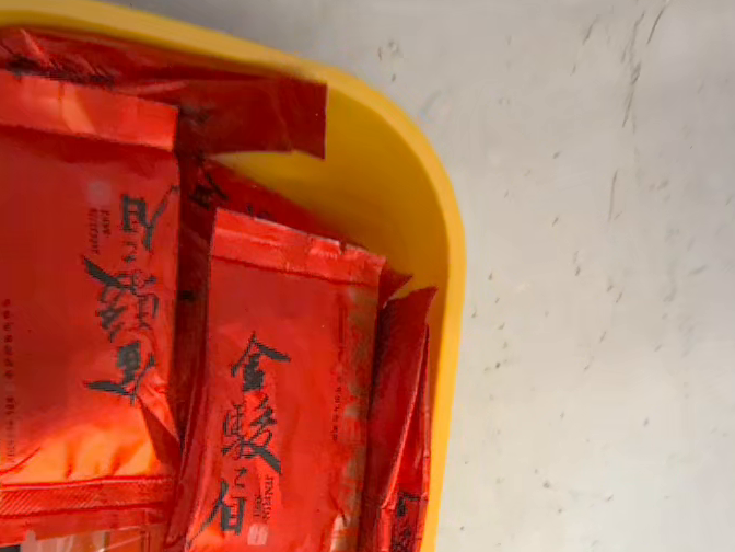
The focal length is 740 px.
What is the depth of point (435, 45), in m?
0.281
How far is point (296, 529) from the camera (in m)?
0.203
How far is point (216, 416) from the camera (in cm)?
19.0
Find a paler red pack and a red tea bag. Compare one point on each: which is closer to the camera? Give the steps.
Paler red pack: pixel (62, 196), depth ≈ 17.8 cm
Red tea bag: pixel (275, 457), depth ≈ 19.9 cm
Comparison: 17.8 < 19.9
Closer: paler red pack
